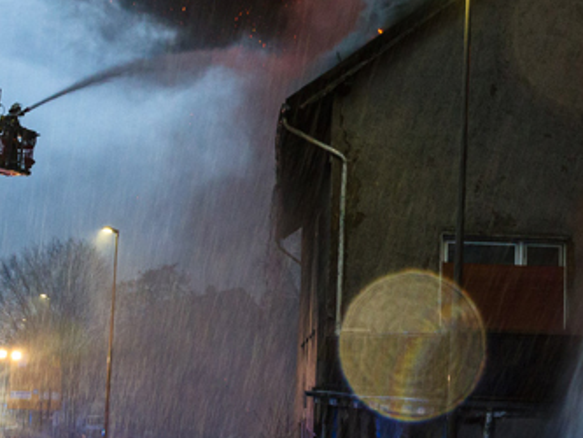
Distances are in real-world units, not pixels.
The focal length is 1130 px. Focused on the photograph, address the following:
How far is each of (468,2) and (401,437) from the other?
5.45m

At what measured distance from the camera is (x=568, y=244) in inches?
633

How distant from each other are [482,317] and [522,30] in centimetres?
432

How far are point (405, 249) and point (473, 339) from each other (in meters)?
2.81

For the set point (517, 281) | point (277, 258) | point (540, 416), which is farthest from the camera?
point (277, 258)

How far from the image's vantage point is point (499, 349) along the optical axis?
13683mm

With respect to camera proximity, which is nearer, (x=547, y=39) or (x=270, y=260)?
(x=547, y=39)

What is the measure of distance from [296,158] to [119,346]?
64.5m

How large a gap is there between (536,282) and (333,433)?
11.7 ft

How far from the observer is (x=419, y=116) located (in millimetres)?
16452

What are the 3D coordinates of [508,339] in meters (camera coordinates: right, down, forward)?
(2.63, 1.47, 13.69)

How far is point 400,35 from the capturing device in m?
16.4

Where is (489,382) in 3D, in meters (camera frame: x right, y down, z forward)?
(2.38, 1.98, 13.63)

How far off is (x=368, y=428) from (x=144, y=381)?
62.9 m

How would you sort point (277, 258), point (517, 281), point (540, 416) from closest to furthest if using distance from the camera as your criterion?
1. point (540, 416)
2. point (517, 281)
3. point (277, 258)

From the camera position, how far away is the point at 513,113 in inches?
641

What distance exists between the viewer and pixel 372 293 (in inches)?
638

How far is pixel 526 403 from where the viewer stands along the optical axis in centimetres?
1352

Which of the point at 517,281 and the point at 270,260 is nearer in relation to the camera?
the point at 517,281

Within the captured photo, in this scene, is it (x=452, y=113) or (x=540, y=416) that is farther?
(x=452, y=113)

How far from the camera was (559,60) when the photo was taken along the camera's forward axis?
16.4m

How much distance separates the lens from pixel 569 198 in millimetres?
16131

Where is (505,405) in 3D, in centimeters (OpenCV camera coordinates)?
(256, 224, 1356)
